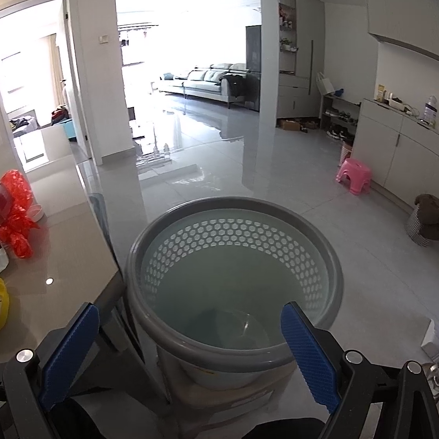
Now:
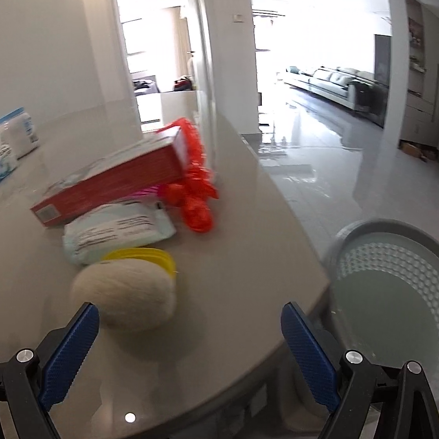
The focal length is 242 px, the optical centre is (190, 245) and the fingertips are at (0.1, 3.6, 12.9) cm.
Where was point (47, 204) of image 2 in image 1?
out of view
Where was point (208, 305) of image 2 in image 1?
[30, 308]
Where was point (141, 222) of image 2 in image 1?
out of view
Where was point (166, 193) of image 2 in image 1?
out of view
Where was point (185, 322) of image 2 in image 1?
[17, 323]
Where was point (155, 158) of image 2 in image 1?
out of view
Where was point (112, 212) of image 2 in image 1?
out of view
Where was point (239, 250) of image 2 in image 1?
[52, 264]
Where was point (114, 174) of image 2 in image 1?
out of view
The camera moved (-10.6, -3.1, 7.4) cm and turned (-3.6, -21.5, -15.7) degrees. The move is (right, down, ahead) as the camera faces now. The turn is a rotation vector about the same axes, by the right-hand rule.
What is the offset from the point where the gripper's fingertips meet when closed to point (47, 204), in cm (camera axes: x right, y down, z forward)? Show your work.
Match in image 1: out of view, so can't triangulate
Depth ≈ 27.0 cm
Right of the camera ≈ -18.5 cm
Down from the camera ≈ -5.2 cm
From the fingertips = (right, down, depth) - fingertips = (-18.5, -5.2, 27.0) - (0.1, 3.6, 12.9) = (-18.6, -8.8, 14.1) cm
Between the fingers? no
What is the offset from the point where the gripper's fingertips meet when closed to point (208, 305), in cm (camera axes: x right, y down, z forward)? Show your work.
Match in image 1: (30, 308)
Lens distortion: too large to triangulate
Depth ≈ 18.3 cm
Right of the camera ≈ 1.4 cm
Down from the camera ≈ 4.7 cm
From the fingertips = (right, down, depth) - fingertips = (1.4, 4.7, 18.3) - (0.1, 3.6, 12.9) = (1.3, 1.1, 5.4) cm
Between the fingers? no
